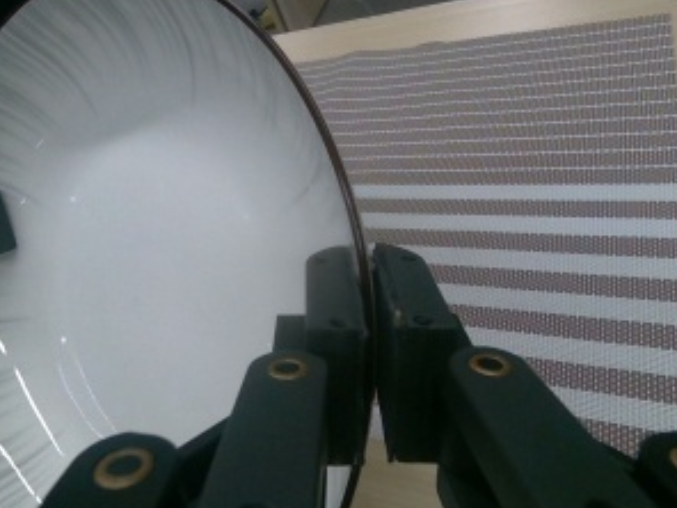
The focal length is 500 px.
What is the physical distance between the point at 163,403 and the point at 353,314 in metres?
0.117

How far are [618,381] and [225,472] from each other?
19.7 centimetres

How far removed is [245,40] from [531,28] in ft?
1.028

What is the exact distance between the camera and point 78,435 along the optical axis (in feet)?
0.581

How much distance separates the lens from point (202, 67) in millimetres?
136

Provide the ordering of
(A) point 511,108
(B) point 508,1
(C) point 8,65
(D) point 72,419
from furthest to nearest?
(B) point 508,1 > (A) point 511,108 > (D) point 72,419 > (C) point 8,65

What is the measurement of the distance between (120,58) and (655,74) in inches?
11.69

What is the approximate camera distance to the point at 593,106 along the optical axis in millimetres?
297

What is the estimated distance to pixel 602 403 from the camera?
0.199 m

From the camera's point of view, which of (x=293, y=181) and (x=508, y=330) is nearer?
(x=293, y=181)

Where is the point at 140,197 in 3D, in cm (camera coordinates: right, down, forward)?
(-6.9, -2.0, 17.0)

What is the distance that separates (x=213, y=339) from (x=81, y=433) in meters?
0.067

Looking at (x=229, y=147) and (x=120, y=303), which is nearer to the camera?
(x=229, y=147)

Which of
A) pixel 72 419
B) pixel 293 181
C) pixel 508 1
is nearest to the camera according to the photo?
pixel 293 181

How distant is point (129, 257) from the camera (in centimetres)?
17.4

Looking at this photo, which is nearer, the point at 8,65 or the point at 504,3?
the point at 8,65

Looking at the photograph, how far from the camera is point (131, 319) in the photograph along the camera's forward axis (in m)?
0.175

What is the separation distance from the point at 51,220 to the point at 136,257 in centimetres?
3.9

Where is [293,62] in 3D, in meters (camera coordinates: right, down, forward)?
(-0.040, -0.171, 0.441)

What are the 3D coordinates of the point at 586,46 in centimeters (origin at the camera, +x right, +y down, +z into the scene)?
(16.3, -13.6, 33.2)

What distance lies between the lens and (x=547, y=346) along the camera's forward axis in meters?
0.219

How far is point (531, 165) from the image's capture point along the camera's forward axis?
0.929ft

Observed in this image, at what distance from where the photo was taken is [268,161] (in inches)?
5.48
